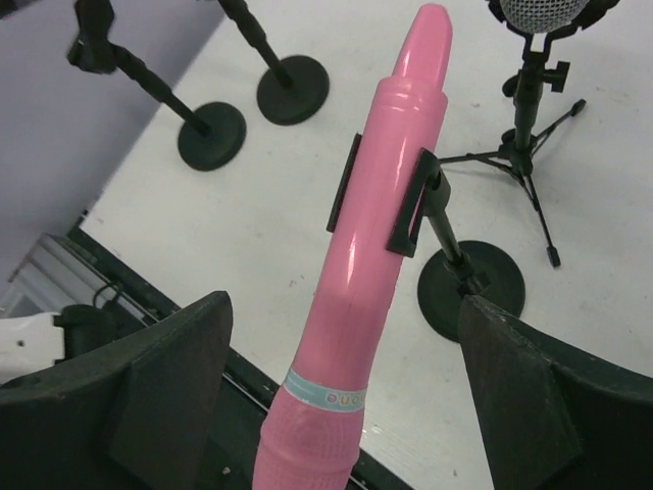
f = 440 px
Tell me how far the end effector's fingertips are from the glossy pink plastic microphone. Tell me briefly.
About 6.8 cm.
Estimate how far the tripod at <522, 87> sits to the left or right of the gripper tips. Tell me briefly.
13.8 cm to the right.
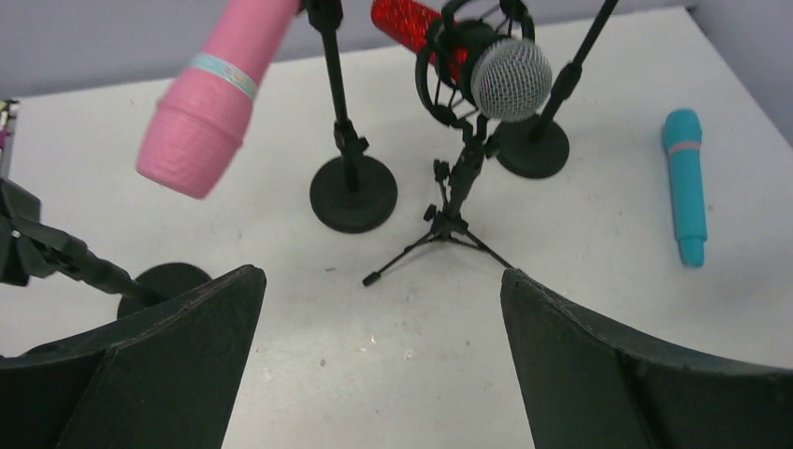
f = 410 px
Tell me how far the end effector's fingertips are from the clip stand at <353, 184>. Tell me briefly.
About 37.0 cm.
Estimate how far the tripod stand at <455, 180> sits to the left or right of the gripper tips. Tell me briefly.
6.0 cm to the right.
